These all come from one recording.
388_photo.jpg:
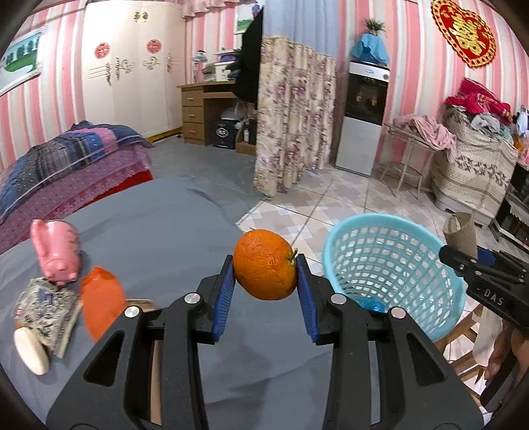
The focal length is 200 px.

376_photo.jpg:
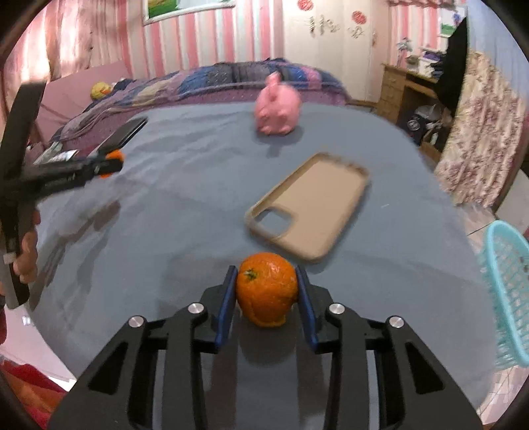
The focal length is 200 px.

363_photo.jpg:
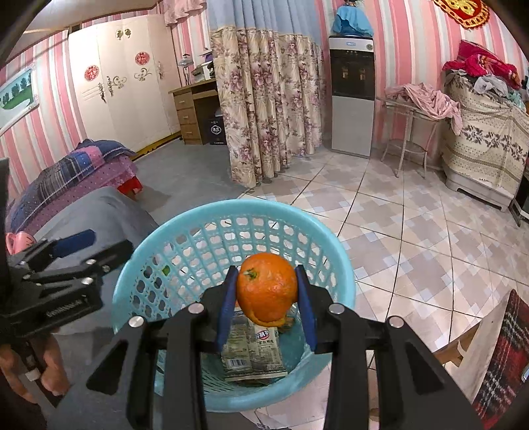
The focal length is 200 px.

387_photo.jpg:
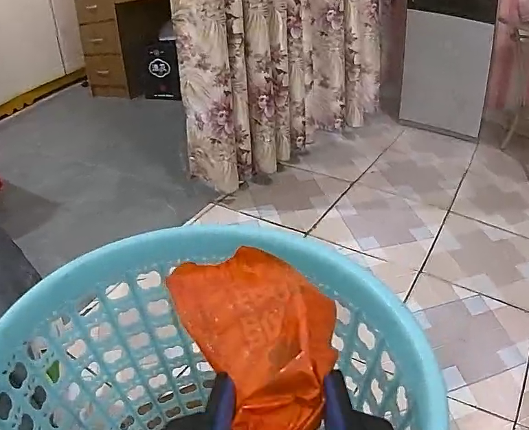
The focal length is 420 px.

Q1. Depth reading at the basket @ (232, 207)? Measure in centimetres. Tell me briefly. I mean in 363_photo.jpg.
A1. It's 27.7 cm away.

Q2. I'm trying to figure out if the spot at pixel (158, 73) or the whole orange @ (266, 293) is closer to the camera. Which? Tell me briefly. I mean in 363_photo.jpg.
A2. the whole orange @ (266, 293)

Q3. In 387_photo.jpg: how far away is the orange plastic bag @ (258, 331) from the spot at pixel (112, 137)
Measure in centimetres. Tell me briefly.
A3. Looks like 181.3 cm.

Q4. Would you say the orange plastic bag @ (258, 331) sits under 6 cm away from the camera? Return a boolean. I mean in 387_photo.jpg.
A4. False

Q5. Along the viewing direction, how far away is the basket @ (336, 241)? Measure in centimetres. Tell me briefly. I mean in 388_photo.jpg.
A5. The camera is 29.9 cm from the basket @ (336, 241).

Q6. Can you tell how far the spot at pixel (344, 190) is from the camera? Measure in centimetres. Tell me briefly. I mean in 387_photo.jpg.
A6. Looks like 126.8 cm.

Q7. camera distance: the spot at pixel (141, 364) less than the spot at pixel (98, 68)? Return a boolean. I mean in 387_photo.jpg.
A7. True

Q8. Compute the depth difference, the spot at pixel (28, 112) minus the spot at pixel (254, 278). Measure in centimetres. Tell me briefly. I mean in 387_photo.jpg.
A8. The spot at pixel (28, 112) is farther by 222.0 cm.

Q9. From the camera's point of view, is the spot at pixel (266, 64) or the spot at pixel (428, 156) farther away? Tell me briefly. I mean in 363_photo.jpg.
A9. The spot at pixel (428, 156), it's more distant.

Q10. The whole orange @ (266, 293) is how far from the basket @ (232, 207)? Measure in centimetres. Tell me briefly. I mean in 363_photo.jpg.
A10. approx 19.2 cm

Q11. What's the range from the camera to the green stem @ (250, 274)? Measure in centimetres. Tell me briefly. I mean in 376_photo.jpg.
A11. 10.5 cm.

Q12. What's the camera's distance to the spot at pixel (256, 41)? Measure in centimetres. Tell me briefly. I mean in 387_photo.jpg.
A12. 105.5 cm, roughly.

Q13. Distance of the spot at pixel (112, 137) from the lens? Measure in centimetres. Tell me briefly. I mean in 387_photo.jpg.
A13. Depth: 177.7 cm.

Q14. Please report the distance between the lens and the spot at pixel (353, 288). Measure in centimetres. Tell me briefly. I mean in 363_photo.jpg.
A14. Estimated at 15.0 cm.

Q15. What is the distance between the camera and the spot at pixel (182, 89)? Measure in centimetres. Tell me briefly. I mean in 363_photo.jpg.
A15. It's about 182.3 cm away.

